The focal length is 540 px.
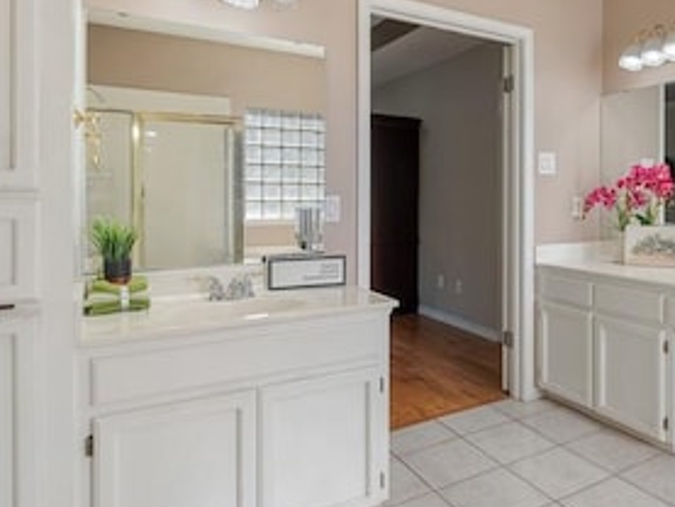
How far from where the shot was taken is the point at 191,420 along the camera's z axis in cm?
191

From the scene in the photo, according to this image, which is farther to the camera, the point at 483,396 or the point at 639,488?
the point at 483,396

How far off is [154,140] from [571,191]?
2.20m

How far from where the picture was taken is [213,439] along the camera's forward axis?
194 centimetres

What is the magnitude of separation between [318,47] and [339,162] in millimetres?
517

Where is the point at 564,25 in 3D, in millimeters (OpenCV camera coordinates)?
(1388, -1408, 2987)

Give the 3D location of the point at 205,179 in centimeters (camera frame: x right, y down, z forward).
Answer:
(-47, -32, 246)

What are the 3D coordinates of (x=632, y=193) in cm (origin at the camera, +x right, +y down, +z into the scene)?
(162, -32, 265)

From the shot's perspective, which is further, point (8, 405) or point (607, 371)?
point (607, 371)

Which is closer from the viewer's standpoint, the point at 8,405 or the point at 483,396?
the point at 8,405

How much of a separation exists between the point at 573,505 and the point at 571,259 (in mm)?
1460

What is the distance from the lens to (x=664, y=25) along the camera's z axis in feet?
8.44

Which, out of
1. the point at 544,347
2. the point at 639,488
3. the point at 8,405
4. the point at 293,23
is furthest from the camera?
the point at 544,347

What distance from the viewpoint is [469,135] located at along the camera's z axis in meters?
4.72

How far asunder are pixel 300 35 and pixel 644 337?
2.10 metres

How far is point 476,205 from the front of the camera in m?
4.74

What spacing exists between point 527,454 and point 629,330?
2.50 ft

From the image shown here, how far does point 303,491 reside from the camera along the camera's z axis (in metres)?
2.06

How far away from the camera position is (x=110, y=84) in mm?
2313

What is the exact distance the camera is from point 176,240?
2.44m

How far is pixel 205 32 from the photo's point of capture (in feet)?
7.77

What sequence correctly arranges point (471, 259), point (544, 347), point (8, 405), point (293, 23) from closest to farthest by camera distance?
point (8, 405)
point (293, 23)
point (544, 347)
point (471, 259)

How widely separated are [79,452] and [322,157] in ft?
4.46
